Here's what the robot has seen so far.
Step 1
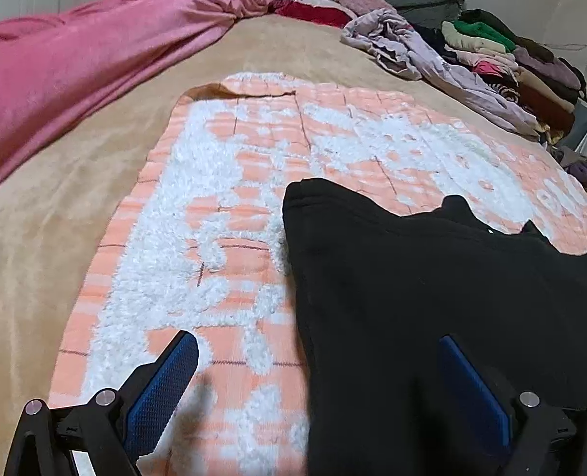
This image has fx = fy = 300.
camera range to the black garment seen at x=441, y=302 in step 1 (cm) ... 16.0
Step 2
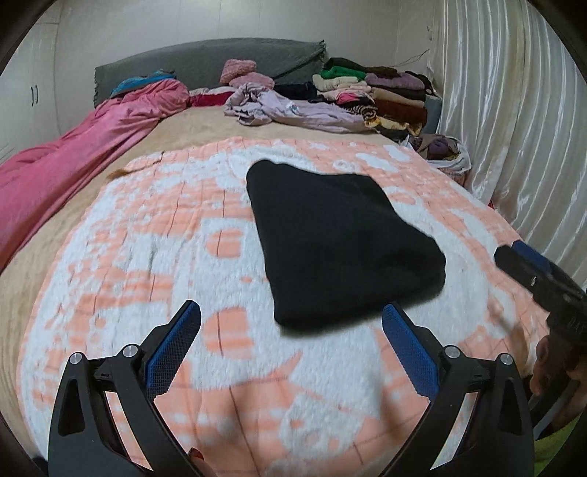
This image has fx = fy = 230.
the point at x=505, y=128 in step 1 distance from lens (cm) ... 63.4
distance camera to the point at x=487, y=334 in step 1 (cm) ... 15.3
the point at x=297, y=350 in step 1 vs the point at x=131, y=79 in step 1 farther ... point at x=131, y=79 in step 1
